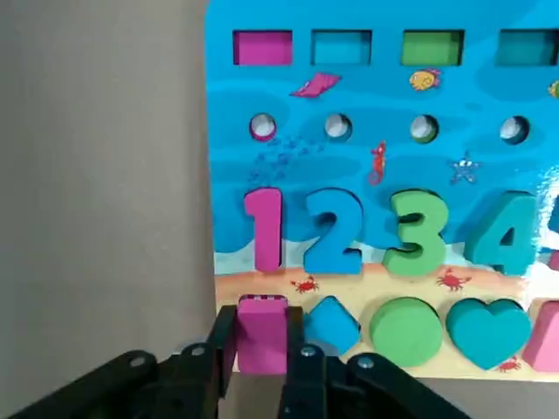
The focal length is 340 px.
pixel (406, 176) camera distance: 0.15 meters
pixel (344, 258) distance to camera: 0.15 meters
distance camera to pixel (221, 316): 0.14 meters
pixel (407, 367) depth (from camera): 0.17 meters
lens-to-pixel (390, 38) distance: 0.14 meters
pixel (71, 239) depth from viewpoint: 0.17 meters
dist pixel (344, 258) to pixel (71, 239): 0.14 meters
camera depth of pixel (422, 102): 0.14 meters
